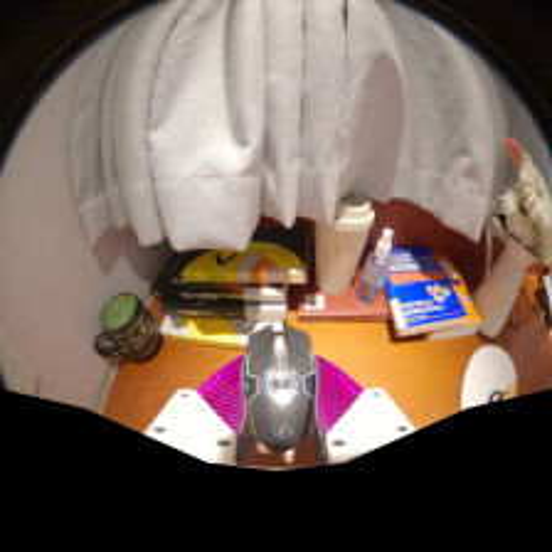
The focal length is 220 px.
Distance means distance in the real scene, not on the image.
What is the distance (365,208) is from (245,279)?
0.679 feet

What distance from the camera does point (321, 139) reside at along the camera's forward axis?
17.2 cm

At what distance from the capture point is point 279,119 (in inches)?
6.08

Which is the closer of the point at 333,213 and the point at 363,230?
the point at 333,213

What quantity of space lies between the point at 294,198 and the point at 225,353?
0.253 meters

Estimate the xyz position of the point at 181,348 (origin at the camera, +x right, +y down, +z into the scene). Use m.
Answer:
(-0.164, 0.126, 0.331)

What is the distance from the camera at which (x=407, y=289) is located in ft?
1.089

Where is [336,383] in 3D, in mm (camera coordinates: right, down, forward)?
(34, 60, 107)

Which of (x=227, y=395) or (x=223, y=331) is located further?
(x=223, y=331)

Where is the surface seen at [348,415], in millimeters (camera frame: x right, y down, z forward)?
(32, 62, 77)

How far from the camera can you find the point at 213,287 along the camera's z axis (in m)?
0.336

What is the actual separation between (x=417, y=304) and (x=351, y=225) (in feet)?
0.599

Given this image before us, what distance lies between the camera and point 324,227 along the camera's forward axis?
0.291m

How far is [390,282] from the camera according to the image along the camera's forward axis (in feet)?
1.163

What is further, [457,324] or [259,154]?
[457,324]

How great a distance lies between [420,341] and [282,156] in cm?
35.7

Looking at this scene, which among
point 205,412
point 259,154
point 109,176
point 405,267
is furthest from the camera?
point 405,267

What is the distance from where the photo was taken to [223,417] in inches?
3.06

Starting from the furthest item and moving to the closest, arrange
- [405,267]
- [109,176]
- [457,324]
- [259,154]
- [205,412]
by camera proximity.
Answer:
1. [405,267]
2. [457,324]
3. [109,176]
4. [259,154]
5. [205,412]

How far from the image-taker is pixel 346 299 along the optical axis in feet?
1.183

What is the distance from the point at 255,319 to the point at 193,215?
19.6 centimetres

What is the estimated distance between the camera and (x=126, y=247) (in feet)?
1.110

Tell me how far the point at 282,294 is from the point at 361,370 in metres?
0.168
